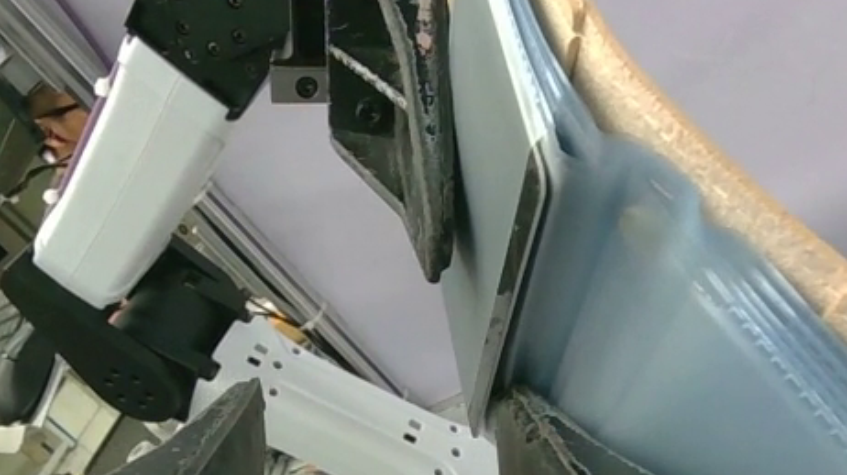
(1) Sideways, where's the pale blue pocket at [715, 360] compared to the fingertips?
Solution: 3.7 centimetres right
